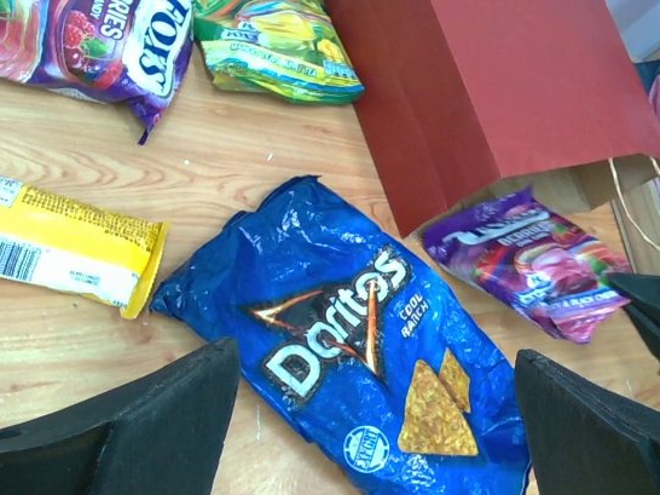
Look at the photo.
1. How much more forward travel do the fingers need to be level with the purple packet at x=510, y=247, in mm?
196 mm.
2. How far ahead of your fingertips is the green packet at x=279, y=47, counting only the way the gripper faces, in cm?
29.3 cm.
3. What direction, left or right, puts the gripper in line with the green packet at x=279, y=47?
Left.
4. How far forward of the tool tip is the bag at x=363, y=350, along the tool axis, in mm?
99 mm.
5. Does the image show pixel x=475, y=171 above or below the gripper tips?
Above.
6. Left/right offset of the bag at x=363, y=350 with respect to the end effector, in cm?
Left by 1.1 cm.
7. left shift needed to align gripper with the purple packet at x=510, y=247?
No.
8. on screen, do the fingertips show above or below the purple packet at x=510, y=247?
Below.
